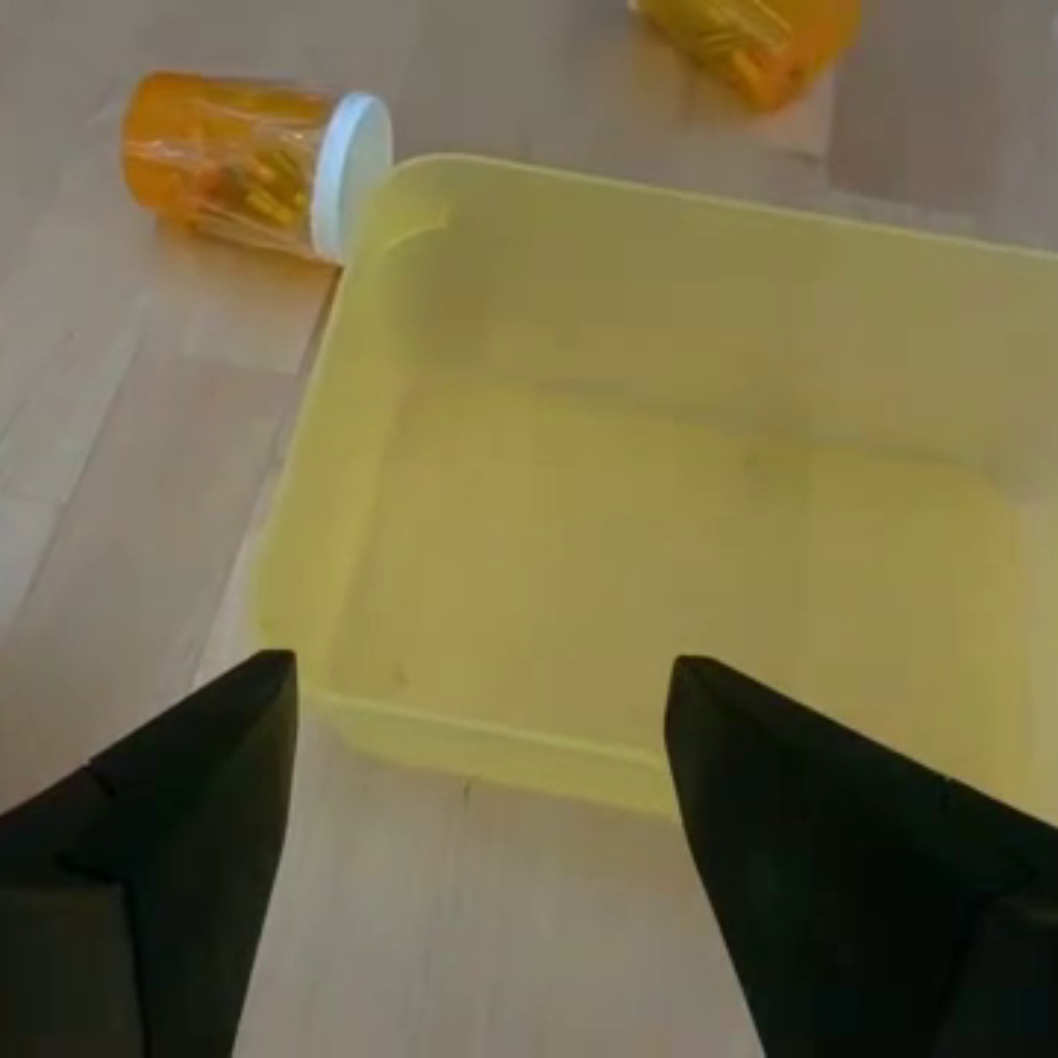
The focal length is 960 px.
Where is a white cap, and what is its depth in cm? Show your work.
Location: (354, 148)
Endpoints: (328, 260), (372, 98)
Span in pixels = sqrt((372 - 328)**2 + (260 - 98)**2) = 168 px
Physical span ~ 4.3 cm
Distance from the camera = focal length * physical span / span in pixels = 960 * 4.3 / 168 = 24.6 cm
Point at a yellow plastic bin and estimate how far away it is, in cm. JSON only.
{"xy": [856, 456], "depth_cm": 25.8}
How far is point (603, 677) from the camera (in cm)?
23.0
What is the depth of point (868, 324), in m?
0.226
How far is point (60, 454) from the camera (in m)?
0.256
